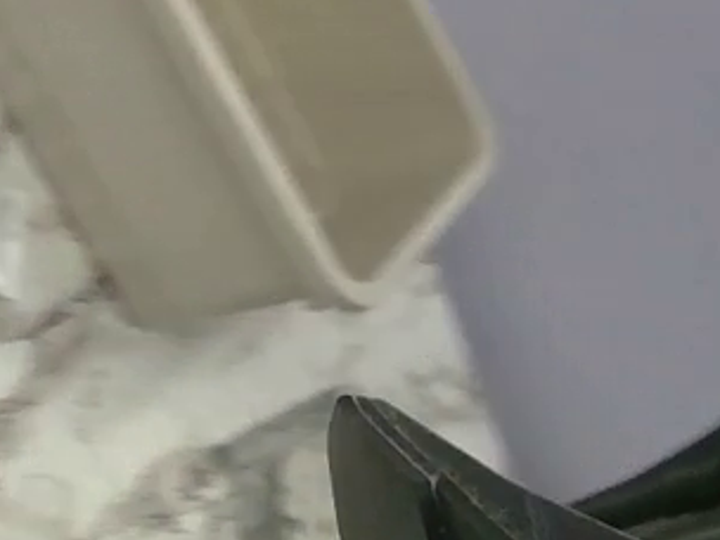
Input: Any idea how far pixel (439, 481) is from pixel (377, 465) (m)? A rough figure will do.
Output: 0.02 m
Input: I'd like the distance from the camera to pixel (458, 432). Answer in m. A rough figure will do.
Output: 0.79 m
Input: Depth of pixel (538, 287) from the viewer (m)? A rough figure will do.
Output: 0.83 m
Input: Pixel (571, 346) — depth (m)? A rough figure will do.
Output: 0.83 m
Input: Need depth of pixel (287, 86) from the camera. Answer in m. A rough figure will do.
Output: 0.64 m
